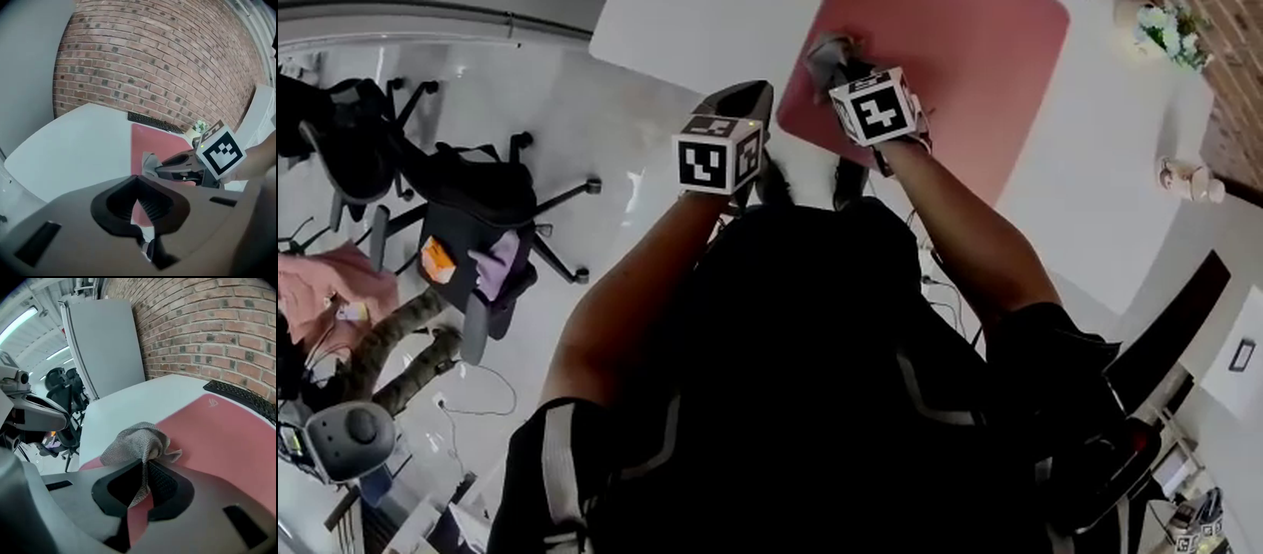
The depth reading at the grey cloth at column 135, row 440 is 118mm.
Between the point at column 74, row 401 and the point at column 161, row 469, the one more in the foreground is the point at column 161, row 469.
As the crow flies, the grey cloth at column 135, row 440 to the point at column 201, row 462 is 108mm.
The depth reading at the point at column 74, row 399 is 1350mm.
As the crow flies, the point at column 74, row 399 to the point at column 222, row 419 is 1902mm.
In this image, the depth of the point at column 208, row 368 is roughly 297mm.
